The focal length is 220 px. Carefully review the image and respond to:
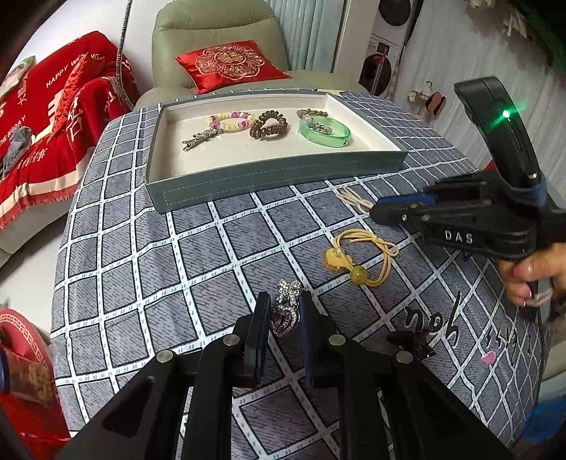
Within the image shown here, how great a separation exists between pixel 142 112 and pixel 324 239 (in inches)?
16.59

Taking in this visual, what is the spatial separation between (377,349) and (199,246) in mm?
148

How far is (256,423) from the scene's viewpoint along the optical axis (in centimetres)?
9.3

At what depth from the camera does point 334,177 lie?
0.721 ft

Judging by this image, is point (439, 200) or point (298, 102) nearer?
point (439, 200)

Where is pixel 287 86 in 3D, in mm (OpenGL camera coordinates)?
(8, 597, -685)

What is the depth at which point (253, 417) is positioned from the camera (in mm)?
95

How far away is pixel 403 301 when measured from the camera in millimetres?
148

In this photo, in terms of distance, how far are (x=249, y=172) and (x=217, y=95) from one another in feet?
0.683

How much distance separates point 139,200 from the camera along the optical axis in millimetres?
178

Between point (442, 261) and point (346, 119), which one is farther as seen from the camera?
point (346, 119)

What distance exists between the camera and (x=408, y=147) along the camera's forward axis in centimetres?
31.9

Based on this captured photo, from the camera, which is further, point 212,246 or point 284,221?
point 284,221

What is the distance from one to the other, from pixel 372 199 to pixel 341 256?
93 mm

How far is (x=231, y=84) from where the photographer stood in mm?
675

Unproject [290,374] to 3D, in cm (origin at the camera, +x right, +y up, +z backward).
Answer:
(0.3, -7.9, -11.3)

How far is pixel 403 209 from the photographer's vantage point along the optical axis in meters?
0.158

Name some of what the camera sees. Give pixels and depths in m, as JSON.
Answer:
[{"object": "heart brooch", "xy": [285, 311], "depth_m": 0.127}]
